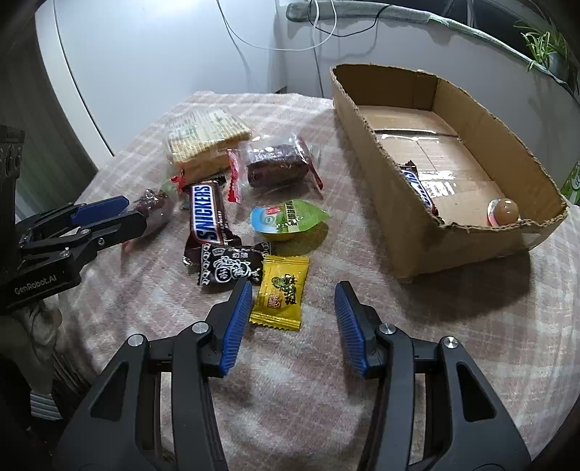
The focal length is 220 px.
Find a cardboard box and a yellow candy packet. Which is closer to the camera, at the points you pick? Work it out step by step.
Cardboard box: pixel (470, 161), depth ≈ 18.0 cm
Yellow candy packet: pixel (276, 308), depth ≈ 11.5 cm
Compare the depths: 11.5 < 18.0
Closer: yellow candy packet
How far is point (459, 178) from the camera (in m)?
0.165
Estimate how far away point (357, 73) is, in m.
0.223
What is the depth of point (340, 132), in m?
0.225
